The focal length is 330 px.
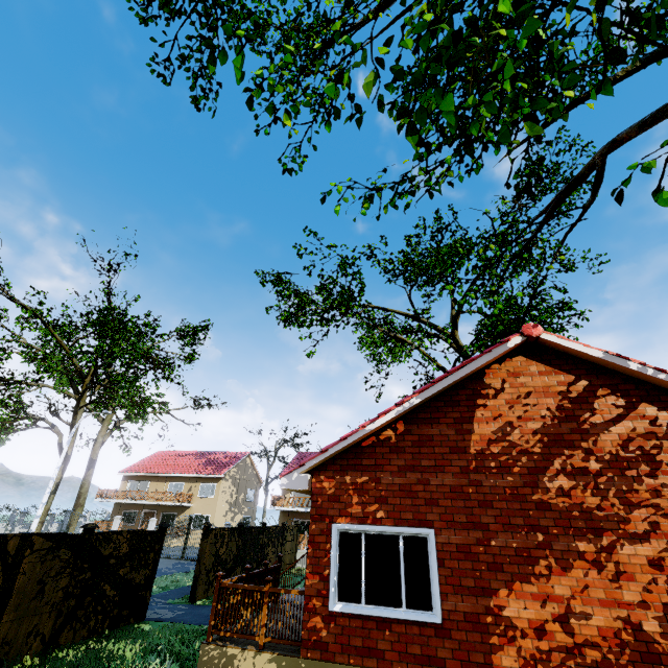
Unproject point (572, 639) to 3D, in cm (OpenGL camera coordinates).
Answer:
(380, -486, -532)

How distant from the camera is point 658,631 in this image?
16.9ft

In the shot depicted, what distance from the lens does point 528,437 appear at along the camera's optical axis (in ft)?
22.3

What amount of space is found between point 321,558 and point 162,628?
6714 millimetres

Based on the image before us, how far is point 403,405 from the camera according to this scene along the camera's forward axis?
7.41 metres

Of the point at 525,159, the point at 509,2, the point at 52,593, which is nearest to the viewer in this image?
the point at 509,2

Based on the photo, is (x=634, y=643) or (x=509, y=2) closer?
(x=509, y=2)

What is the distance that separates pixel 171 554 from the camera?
88.7ft

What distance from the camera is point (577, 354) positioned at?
285 inches

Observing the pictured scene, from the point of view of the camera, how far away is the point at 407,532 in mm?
6492

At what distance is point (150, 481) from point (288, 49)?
4499cm

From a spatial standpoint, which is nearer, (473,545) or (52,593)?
(473,545)

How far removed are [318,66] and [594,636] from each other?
970 centimetres

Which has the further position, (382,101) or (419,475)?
(419,475)

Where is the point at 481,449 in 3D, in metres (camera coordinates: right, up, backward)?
(3.05, -2.38, -6.90)

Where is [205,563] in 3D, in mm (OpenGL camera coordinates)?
(-5138, -9132, -13312)

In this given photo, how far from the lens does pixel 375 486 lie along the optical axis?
7.03 meters

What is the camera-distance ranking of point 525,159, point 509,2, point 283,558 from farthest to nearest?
point 283,558
point 525,159
point 509,2

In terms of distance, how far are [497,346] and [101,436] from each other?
1852 inches

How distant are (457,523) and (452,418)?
203 centimetres

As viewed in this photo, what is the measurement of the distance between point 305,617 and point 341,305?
740 inches

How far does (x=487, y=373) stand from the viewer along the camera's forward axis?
7.61 metres

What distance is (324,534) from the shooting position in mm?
6820
